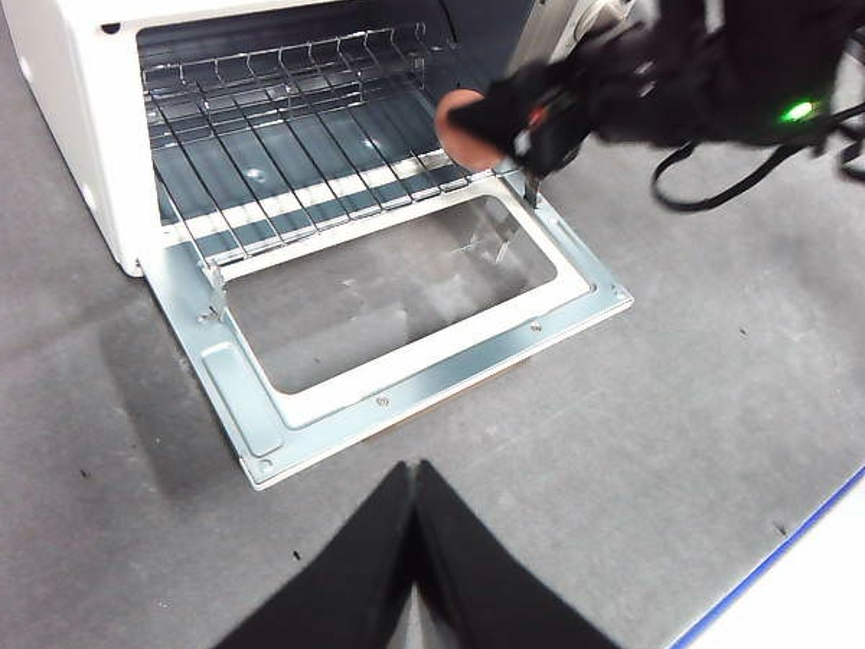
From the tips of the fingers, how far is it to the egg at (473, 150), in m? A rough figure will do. 0.34 meters.
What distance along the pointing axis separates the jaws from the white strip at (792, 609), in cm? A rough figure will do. 22 centimeters.
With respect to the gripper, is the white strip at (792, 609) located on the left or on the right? Right.
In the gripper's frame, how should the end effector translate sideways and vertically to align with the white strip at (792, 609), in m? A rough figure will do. 0.24 meters right; 0.24 meters down.
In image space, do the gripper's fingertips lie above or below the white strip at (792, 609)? Above.
